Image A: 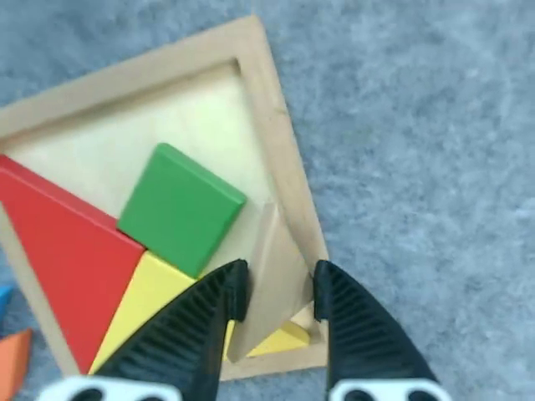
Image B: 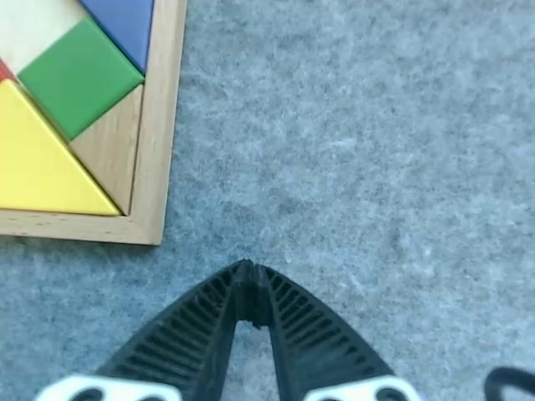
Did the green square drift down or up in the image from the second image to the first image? Down
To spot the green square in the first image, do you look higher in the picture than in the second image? No
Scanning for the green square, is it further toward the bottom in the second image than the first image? No
